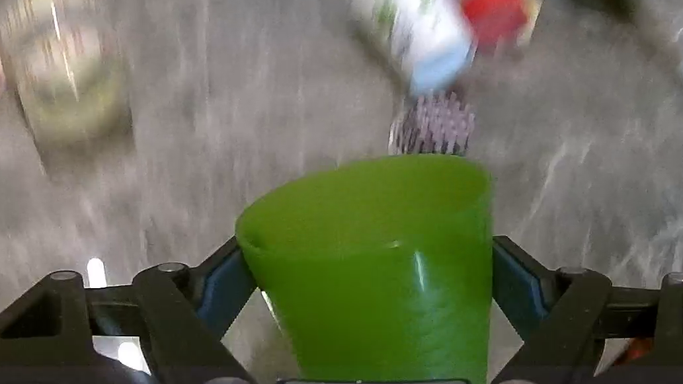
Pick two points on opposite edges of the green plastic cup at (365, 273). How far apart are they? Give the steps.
True size ≈ 6.2 cm
Opposite edges: (253, 273), (490, 273)
Size in the image = 490 − 253 = 237 px
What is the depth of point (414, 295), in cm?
11.2
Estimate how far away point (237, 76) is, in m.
0.295
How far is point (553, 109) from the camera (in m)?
0.380
